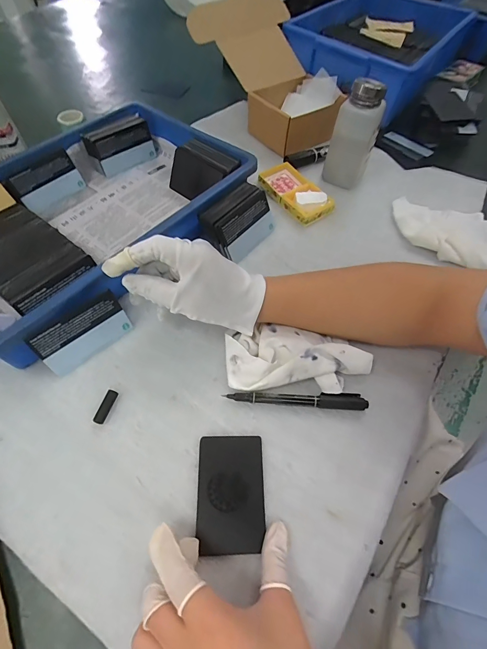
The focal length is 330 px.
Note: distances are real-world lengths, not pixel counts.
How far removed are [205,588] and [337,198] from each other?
0.471m

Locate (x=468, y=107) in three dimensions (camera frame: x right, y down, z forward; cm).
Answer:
(35.9, -34.7, 52.5)

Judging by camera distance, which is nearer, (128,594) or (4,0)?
(128,594)

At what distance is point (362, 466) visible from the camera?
11.22 inches

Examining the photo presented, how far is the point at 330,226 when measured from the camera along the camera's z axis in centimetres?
43.3

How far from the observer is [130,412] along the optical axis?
1.000 feet

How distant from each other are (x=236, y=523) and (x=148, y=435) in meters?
0.105

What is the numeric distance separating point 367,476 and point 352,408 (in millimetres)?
57

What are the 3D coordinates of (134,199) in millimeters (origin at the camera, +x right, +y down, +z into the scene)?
(-150, -172, 452)

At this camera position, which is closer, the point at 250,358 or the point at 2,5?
the point at 250,358

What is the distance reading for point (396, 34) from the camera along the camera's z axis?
0.706 meters

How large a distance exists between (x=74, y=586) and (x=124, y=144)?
0.508 m

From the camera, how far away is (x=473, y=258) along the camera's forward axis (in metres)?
0.401

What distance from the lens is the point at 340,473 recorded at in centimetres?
28.0

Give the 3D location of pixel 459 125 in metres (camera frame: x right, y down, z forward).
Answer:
(0.337, -0.311, 0.513)

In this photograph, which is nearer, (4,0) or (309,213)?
(309,213)

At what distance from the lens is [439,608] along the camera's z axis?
234 mm

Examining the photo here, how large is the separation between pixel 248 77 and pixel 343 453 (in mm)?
611

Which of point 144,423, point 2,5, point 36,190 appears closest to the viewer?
point 144,423

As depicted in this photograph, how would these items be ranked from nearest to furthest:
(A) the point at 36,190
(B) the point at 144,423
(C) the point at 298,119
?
(B) the point at 144,423, (A) the point at 36,190, (C) the point at 298,119

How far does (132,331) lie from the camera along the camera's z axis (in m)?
0.352

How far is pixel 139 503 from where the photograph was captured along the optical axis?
0.883 ft
